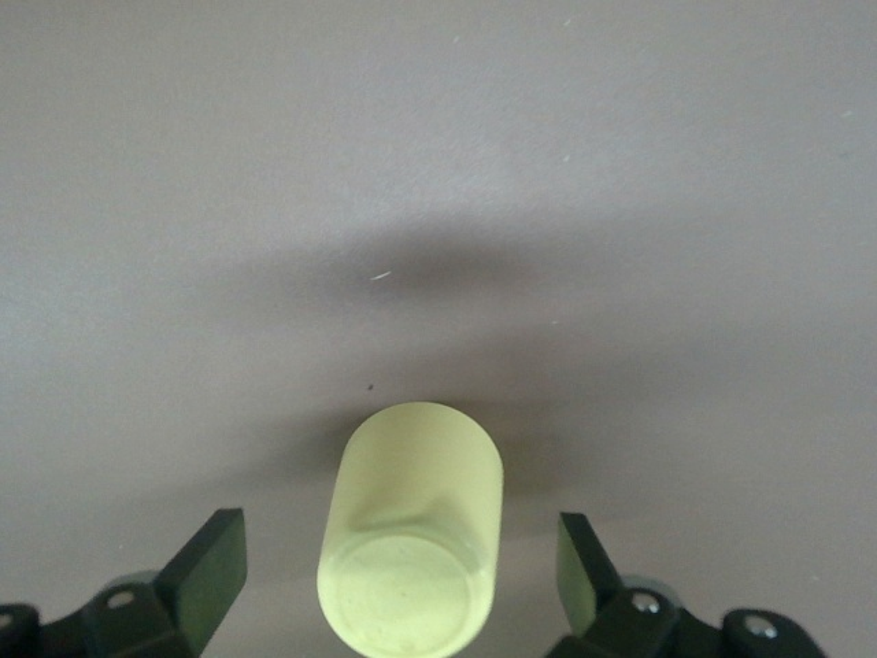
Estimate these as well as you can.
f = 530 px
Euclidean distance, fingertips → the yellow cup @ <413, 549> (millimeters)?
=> 9 mm
